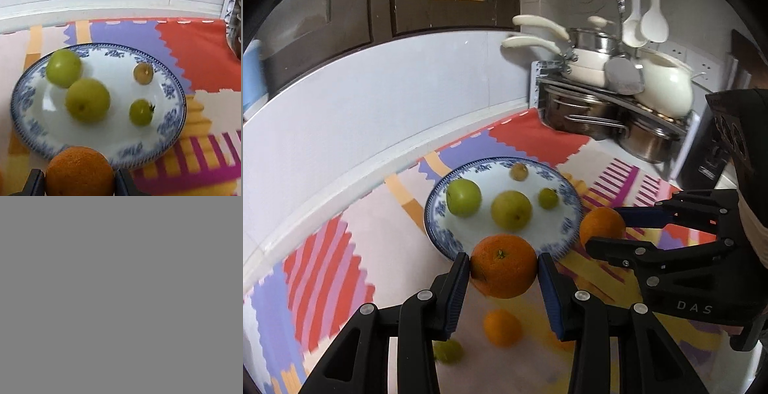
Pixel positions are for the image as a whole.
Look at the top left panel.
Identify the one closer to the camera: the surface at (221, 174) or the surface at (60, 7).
The surface at (221, 174)
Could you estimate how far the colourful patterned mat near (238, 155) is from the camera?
0.236 metres
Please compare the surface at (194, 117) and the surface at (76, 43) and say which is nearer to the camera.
The surface at (194, 117)
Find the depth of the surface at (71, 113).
0.235 metres
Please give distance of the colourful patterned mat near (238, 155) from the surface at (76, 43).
0.307 metres
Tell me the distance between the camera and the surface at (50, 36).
0.381 metres
